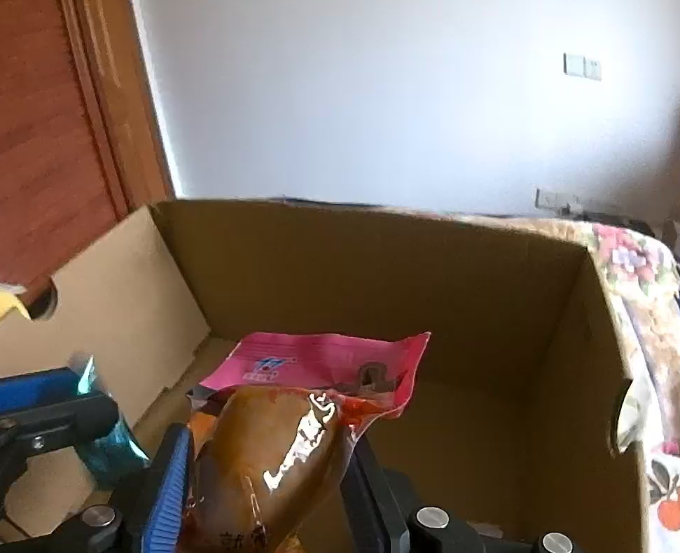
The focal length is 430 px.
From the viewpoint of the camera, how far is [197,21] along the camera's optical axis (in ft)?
5.393

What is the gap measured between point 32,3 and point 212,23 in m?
1.120

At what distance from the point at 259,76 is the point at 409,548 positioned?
196.2cm

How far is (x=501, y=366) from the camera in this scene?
0.272 metres

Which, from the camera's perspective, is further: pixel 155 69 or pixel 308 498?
pixel 155 69

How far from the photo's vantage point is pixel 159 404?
0.287m

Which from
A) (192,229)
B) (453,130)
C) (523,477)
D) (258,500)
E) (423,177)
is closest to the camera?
(258,500)

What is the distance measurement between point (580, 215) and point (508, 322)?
176.5 cm

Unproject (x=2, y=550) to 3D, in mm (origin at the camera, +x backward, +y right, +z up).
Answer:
(-50, -62, -51)

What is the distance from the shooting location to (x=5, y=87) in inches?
25.09

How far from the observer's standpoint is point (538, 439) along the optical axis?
22.3 cm

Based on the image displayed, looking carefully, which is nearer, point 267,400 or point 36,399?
point 267,400

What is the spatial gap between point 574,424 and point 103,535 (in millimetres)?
197

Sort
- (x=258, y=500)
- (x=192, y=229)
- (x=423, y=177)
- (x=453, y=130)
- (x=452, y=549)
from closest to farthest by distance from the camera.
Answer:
(x=452, y=549) < (x=258, y=500) < (x=192, y=229) < (x=453, y=130) < (x=423, y=177)

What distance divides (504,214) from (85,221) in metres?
1.638

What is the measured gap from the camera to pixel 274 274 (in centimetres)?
29.7

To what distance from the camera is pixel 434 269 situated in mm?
255

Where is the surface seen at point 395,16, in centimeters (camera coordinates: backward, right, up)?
(-149.6, 26.3, 103.6)

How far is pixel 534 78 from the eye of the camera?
4.878 feet

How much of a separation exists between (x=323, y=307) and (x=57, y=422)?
0.200 m

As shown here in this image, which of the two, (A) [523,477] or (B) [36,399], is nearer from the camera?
(B) [36,399]

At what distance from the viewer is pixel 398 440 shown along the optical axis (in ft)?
0.856

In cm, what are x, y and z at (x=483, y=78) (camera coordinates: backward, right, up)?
(-154.9, 60.3, 79.8)
